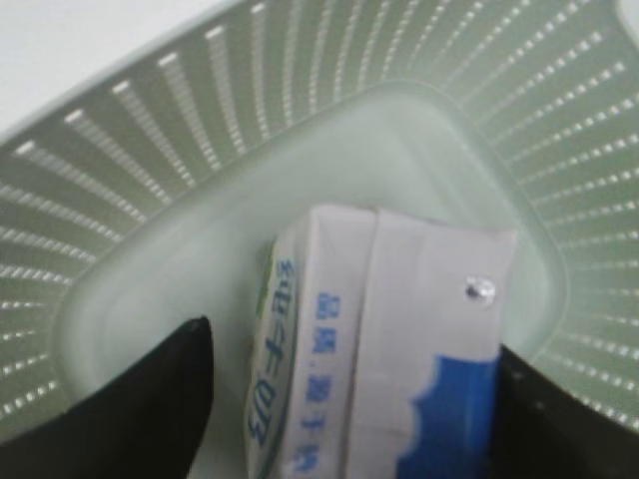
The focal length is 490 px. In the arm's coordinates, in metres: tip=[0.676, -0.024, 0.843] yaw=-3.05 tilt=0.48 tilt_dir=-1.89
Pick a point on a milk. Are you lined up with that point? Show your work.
Milk: at (379, 340)
Going straight down, the gripper lands at: (331, 358)
Offset right in the image ~ -0.001 m
Offset up in the image ~ 0.010 m
Image right, in the arm's axes = (cos(yaw), sin(yaw)) = (cos(-3.05), sin(-3.05)) = (-0.996, -0.091)
Image up, in the arm's axes = (-sin(yaw), cos(yaw)) = (0.091, -0.996)
Move = offset right * image right + offset up * image up = -0.001 * (-0.996, -0.091) + 0.010 * (0.091, -0.996) = (0.002, -0.010) m
Goal = tip + move = (0.676, -0.024) + (0.002, -0.010) = (0.678, -0.034) m
Length of the move = sqrt(0.002**2 + (-0.010)**2) = 0.010 m
Lined up (within 0.02 m)? 0.010 < 0.02, so yes
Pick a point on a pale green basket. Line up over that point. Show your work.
Pale green basket: at (151, 180)
Going straight down, the gripper lands at: (331, 358)
Offset right in the image ~ -0.050 m
Offset up in the image ~ 0.049 m
Image right, in the arm's axes = (cos(yaw), sin(yaw)) = (cos(-3.05), sin(-3.05)) = (-0.996, -0.091)
Image up, in the arm's axes = (-sin(yaw), cos(yaw)) = (0.091, -0.996)
Move = offset right * image right + offset up * image up = -0.050 * (-0.996, -0.091) + 0.049 * (0.091, -0.996) = (0.054, -0.044) m
Goal = tip + move = (0.676, -0.024) + (0.054, -0.044) = (0.730, -0.068) m
Length of the move = sqrt(0.054**2 + (-0.044)**2) = 0.070 m
Lined up before moving (within 0.02 m)? 0.070 >= 0.02, so no
